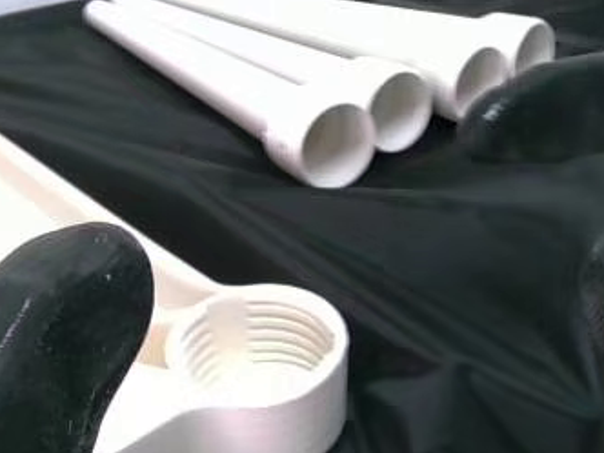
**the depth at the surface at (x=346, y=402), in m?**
0.27 m

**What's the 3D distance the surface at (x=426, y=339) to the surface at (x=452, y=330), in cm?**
1 cm

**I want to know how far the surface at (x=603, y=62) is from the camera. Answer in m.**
0.21 m

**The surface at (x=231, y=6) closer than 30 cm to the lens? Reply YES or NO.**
NO

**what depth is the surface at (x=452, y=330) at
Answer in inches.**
11 in

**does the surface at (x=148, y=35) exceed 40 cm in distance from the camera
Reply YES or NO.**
YES

